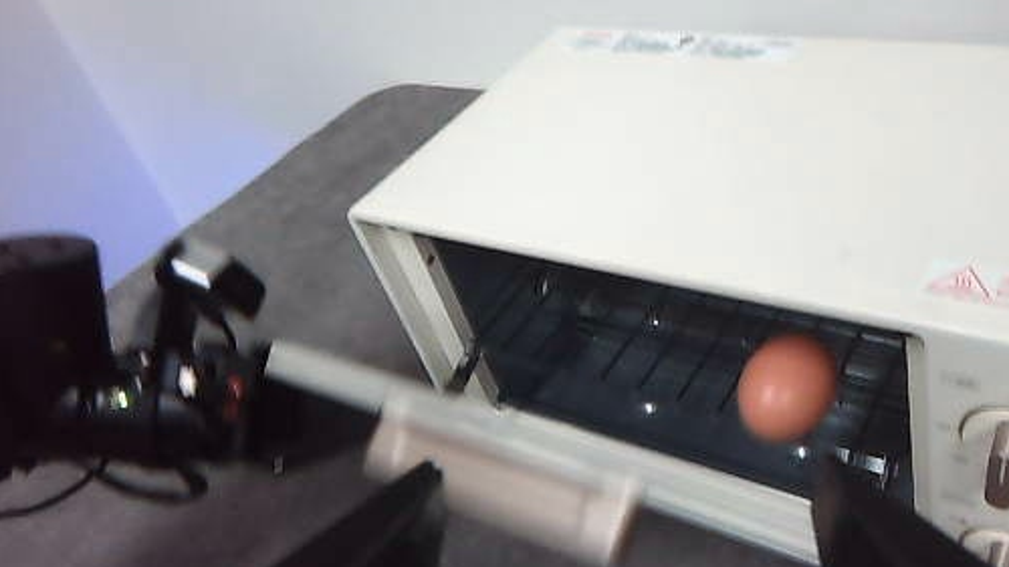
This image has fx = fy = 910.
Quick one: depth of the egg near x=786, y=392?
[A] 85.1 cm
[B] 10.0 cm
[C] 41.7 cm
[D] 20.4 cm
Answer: C
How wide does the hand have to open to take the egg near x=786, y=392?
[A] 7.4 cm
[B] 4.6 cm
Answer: B
